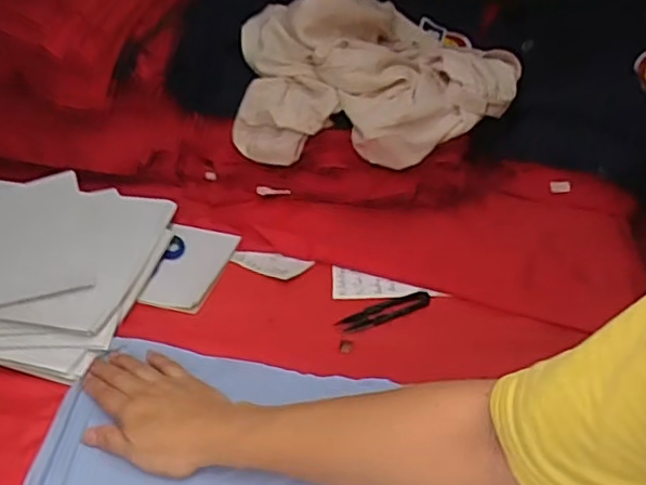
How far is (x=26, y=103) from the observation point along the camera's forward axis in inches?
32.15

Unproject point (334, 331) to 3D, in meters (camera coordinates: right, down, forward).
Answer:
(0.011, 0.085, 0.622)

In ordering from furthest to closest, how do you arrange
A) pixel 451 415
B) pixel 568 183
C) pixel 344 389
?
pixel 568 183 → pixel 344 389 → pixel 451 415

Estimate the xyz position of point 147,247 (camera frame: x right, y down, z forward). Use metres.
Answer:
(-0.200, 0.006, 0.735)

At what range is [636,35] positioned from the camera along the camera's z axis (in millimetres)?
971

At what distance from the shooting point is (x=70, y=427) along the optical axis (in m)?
0.53

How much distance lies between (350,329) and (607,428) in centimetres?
33.4

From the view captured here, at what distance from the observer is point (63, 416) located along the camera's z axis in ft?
1.75

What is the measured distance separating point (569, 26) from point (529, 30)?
0.251ft

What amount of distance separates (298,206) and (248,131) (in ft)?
0.35

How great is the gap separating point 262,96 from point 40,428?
0.43 meters

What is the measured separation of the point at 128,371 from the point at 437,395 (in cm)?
27.9

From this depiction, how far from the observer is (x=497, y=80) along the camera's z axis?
2.459 feet

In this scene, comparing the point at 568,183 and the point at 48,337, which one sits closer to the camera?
the point at 48,337

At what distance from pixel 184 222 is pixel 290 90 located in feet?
0.65

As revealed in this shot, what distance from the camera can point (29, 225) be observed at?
0.75m

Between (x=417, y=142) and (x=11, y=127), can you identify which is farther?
(x=11, y=127)

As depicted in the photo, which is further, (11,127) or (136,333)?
(11,127)

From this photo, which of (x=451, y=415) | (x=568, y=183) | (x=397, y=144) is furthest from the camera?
(x=568, y=183)

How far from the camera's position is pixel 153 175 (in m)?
0.83

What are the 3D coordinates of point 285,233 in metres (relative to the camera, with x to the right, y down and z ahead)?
(-0.043, -0.010, 0.734)

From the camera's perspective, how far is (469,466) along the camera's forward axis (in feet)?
1.31

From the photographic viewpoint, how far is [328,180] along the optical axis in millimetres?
775
